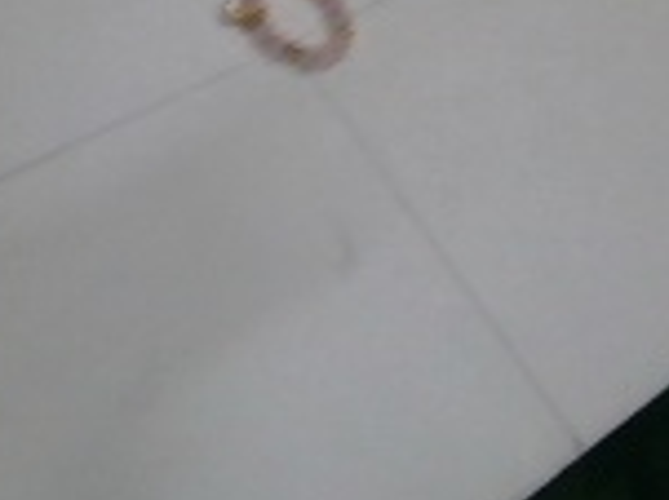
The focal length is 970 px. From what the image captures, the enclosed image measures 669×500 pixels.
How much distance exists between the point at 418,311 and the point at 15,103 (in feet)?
0.31

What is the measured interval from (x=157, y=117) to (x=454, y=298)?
0.241 ft

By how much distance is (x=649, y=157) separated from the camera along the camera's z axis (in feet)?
0.81

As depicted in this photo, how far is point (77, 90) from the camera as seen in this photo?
0.20 m

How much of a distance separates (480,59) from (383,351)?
80 millimetres

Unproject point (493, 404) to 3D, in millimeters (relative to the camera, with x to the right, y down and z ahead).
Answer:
(31, 31, 205)

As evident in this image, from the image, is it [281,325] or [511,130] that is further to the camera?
[511,130]

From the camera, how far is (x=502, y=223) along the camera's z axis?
22.3 centimetres

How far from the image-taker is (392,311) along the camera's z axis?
0.20 meters

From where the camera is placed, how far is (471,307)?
21.2cm

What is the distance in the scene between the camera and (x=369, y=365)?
198 millimetres

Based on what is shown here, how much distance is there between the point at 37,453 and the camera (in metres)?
0.17

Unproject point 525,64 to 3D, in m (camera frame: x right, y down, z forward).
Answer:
(0.045, -0.045, 0.243)

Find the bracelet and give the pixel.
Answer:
[290,15]

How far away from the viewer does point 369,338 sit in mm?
200

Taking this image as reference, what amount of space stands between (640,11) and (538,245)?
0.08 m
